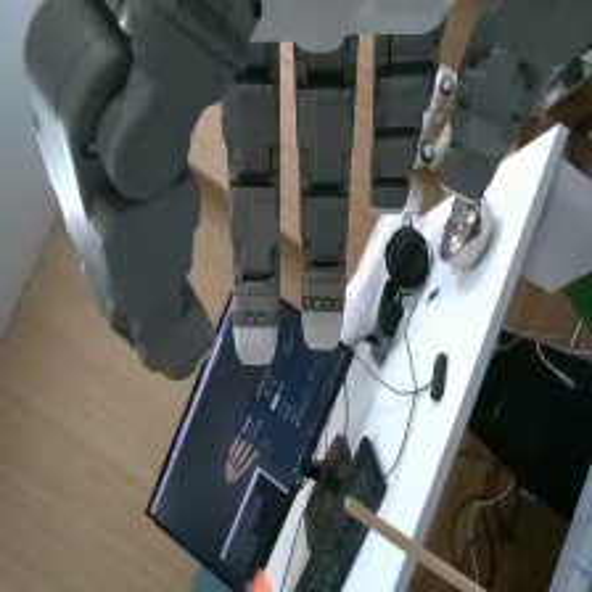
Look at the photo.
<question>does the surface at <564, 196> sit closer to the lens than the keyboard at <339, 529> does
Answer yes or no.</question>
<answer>yes</answer>
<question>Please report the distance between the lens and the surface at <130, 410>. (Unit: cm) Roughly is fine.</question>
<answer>250</answer>
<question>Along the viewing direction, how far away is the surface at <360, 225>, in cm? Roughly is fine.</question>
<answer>251</answer>
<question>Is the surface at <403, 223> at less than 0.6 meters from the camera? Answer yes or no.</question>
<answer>no</answer>
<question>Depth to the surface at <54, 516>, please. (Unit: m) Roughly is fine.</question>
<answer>2.44</answer>
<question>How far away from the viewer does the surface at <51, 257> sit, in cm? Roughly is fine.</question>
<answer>253</answer>
